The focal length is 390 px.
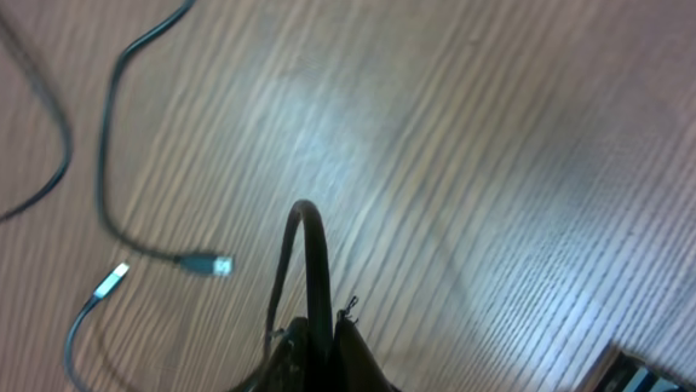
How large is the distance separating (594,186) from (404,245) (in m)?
0.129

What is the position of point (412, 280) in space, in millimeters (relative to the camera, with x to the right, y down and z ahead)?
(46, 61, 285)

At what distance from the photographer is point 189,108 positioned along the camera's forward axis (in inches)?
11.12

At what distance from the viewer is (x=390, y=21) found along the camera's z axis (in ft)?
0.850

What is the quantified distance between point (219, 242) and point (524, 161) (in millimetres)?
225

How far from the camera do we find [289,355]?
0.234 ft

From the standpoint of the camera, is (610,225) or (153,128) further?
(153,128)

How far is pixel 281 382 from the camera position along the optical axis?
0.202ft

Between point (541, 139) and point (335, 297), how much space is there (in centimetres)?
17.9

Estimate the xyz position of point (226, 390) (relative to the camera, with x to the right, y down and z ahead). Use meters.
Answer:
(-0.099, 0.159, 0.317)

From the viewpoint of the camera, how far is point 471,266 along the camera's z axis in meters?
0.279

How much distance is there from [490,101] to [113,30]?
10.77 inches

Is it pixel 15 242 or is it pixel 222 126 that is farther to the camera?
pixel 15 242

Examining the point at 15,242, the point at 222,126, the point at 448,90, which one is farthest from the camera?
the point at 15,242

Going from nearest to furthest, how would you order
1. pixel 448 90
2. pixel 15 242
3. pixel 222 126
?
pixel 448 90, pixel 222 126, pixel 15 242

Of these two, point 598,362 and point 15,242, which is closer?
point 598,362

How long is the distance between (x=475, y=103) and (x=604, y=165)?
9.2 cm

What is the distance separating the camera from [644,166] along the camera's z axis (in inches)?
10.12

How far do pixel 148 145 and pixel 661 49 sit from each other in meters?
0.350

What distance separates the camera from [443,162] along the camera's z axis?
0.270 meters

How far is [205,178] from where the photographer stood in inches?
11.41

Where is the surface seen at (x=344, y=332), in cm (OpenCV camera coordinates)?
(-0.1, 2.8, 8.2)

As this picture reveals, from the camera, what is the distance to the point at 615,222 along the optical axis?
0.868 feet
